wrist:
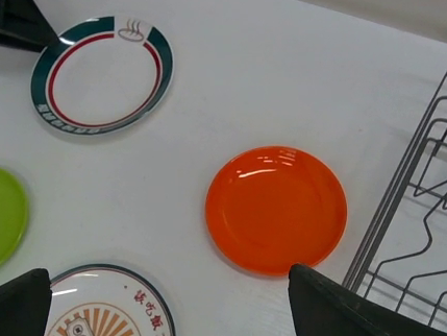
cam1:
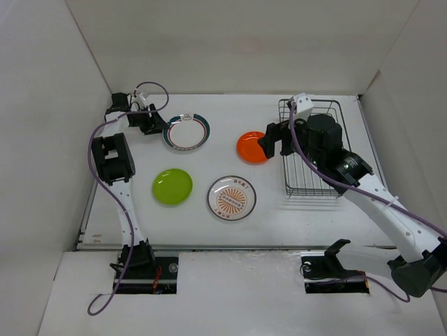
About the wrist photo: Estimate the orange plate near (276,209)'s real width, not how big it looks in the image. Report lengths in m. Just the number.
0.151
